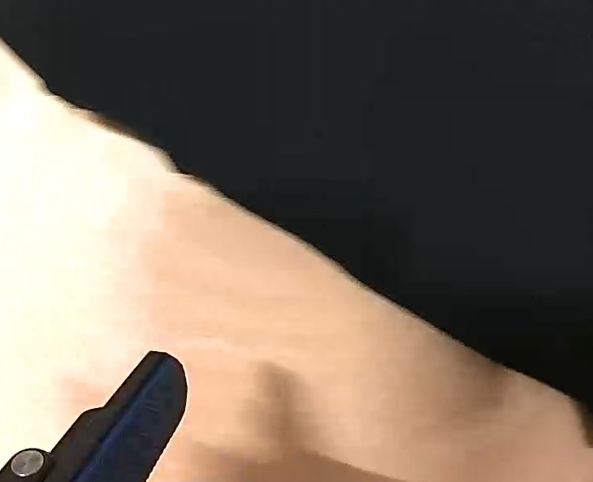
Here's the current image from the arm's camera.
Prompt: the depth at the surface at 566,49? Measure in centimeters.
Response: That's 17.3 cm.

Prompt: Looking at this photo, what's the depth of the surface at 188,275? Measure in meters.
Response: Roughly 0.165 m.

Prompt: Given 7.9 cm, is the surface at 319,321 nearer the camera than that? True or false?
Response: False

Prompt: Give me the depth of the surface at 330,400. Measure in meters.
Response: Maybe 0.162 m.

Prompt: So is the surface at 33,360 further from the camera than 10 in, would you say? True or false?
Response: False

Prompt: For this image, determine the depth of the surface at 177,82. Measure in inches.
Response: The surface at 177,82 sits about 6.6 in away.

